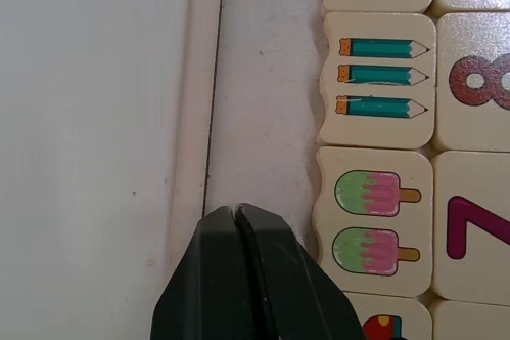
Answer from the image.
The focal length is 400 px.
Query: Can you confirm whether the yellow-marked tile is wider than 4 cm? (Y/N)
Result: N.
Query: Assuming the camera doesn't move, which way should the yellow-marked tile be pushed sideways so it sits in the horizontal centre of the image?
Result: Left.
